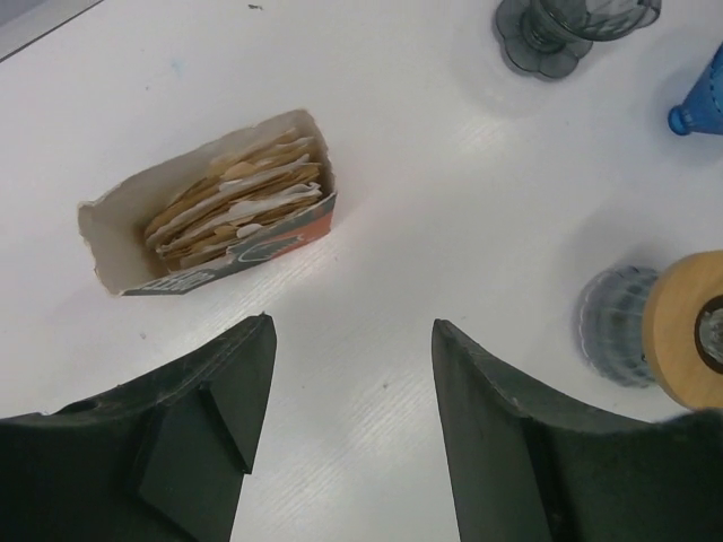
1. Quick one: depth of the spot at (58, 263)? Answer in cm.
34.5 centimeters
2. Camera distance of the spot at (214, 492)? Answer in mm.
91 millimeters
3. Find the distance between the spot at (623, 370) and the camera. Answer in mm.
371 millimeters
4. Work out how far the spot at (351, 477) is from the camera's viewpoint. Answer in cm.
37.1 centimeters
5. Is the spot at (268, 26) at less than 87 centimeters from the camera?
yes
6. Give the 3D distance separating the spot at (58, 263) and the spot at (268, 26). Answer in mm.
261 millimeters
